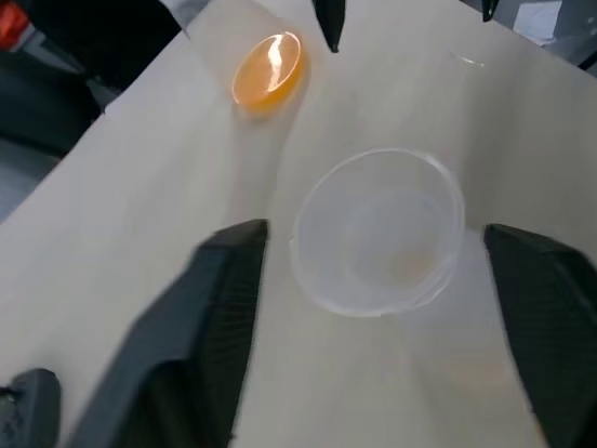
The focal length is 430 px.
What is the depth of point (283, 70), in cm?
44.5
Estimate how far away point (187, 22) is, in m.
0.427
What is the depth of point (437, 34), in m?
0.383
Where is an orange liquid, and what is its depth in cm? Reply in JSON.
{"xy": [266, 70], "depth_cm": 45.9}
